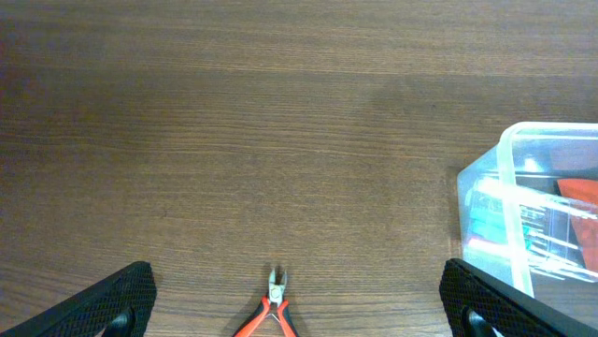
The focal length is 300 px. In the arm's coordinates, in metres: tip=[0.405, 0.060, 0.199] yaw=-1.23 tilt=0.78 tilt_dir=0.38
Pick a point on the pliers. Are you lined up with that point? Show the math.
Pliers: pixel (271, 299)
Spot straight below the gripper: (303, 272)
Gap right in the image: about -0.030 m
Gap up in the image: about -0.023 m
Image right, in the arm's axes = (cos(yaw), sin(yaw)) = (cos(-1.23), sin(-1.23)) = (0.334, -0.942)
Image up, in the arm's axes = (-sin(yaw), cos(yaw)) = (0.942, 0.334)
Move = gap right * image right + gap up * image up = -0.030 * (0.334, -0.942) + (-0.023) * (0.942, 0.334) = (-0.032, 0.021) m
Goal = tip + move = (0.405, 0.060) + (-0.032, 0.021) = (0.373, 0.081) m
Length of the move = sqrt((-0.032)^2 + 0.021^2) = 0.038 m
Lined up (within 0.02 m)? 0.038 >= 0.02, so no
